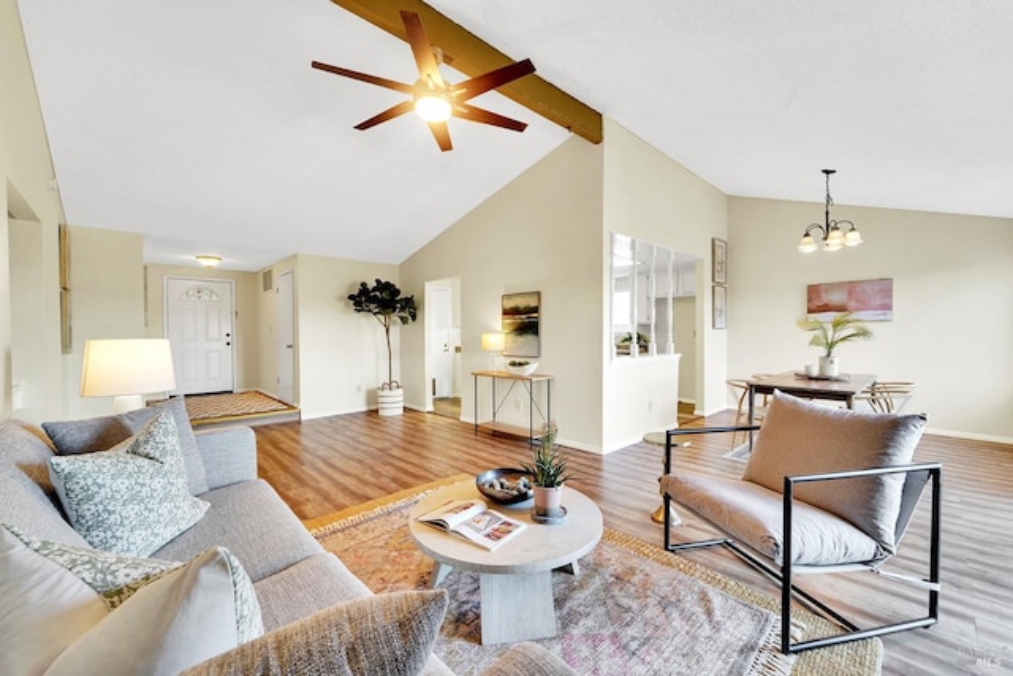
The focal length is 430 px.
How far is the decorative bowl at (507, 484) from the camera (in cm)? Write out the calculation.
Edge pixels: (476, 486), (532, 486)
Physical size ≈ 26.4 cm
Size in pixels = 532 - 476 = 56 px
Distance from the camera = focal length * physical size / size in pixels = 430 * 26.4 / 56 = 202.7 cm
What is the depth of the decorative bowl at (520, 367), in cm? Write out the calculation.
Edge pixels: (506, 364), (538, 366)
Physical size ≈ 34.9 cm
Size in pixels = sqrt((538 - 506)^2 + (366 - 364)^2) = 32 px
Distance from the camera = focal length * physical size / size in pixels = 430 * 34.9 / 32 = 469.0 cm
